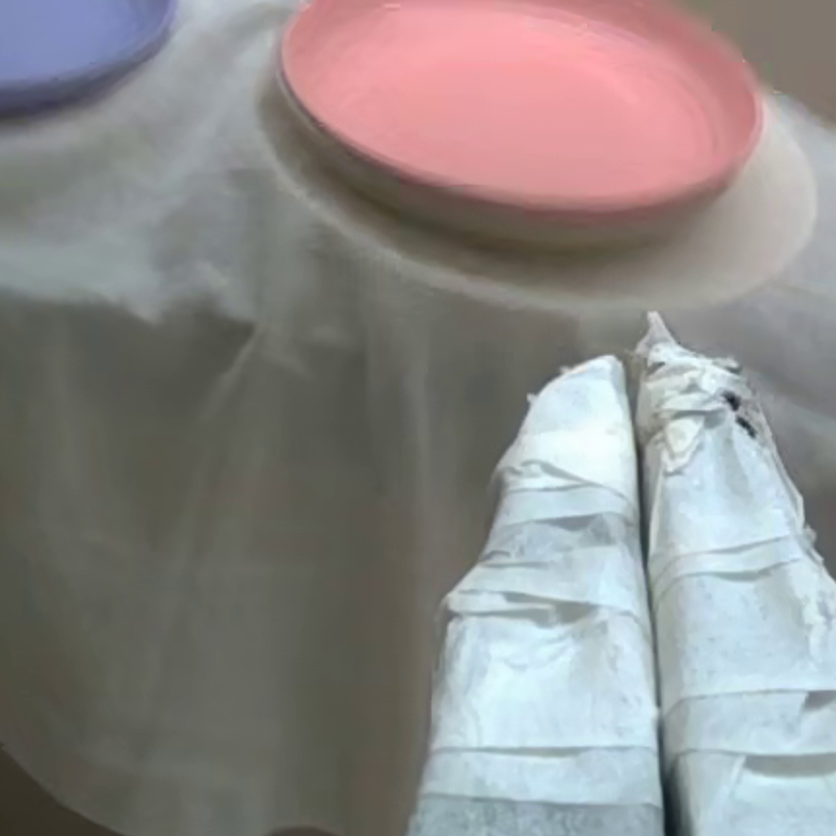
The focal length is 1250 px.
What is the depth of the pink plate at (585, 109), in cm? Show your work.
Physical size ≈ 19.4 cm
Edges: (299, 14), (744, 162)
Apparent size = √((744 - 299)² + (162 - 14)²) = 469 px
Distance from the camera = focal length × physical size / apparent size = 1250 × 19.4 / 469 = 51.7 cm
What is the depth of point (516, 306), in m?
0.44
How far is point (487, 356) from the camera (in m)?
0.45
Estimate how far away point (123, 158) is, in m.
0.46
